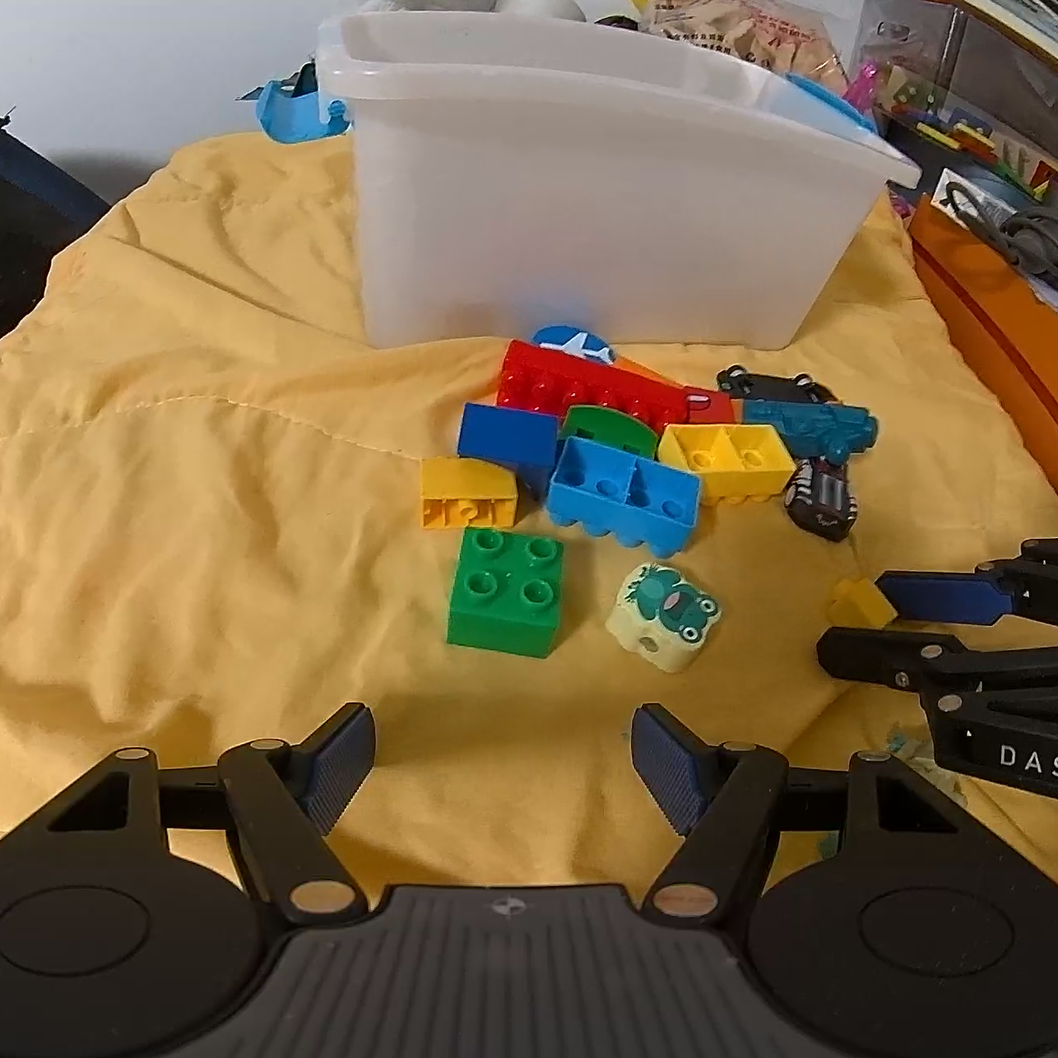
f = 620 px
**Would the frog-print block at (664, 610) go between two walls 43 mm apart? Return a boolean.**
True

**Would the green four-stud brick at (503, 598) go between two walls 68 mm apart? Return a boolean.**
True

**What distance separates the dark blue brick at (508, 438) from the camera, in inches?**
7.3 in

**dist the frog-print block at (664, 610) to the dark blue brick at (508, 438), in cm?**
7.0 cm

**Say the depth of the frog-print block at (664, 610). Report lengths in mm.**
173 mm

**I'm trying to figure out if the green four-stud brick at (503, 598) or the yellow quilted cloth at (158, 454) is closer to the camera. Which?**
The green four-stud brick

